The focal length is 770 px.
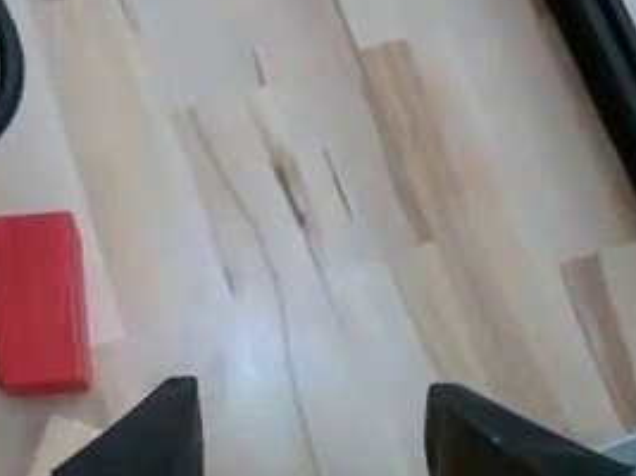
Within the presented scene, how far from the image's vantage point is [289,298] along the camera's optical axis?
1.010ft

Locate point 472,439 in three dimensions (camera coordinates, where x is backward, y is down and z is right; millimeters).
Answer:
(-89, 23, 17)

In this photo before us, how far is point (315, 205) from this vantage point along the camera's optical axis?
0.32m

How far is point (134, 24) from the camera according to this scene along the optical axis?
33.2cm

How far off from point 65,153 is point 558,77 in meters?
0.22

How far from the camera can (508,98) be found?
14.04 inches

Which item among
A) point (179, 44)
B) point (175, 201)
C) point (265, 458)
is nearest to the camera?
point (265, 458)

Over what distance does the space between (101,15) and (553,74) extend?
204 mm

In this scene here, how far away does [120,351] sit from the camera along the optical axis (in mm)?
288

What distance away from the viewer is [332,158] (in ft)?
1.08

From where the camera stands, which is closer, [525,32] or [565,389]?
[565,389]

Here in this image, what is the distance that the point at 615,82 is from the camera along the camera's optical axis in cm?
35.7

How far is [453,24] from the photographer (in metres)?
0.36

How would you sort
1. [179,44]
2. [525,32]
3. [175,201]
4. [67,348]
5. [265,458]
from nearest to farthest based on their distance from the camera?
[67,348] → [265,458] → [175,201] → [179,44] → [525,32]

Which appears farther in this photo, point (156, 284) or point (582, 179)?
point (582, 179)

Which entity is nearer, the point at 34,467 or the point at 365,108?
the point at 34,467

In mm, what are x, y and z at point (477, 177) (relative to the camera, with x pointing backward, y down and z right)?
(-341, -26, 67)

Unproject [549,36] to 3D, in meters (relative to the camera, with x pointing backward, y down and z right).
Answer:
(-0.371, -0.092, 0.105)

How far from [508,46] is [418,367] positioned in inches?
6.15

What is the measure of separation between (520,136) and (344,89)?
0.08 m

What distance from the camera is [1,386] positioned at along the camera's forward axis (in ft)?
0.83

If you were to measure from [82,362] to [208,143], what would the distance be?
0.358 feet

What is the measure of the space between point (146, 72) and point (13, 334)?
0.13 metres
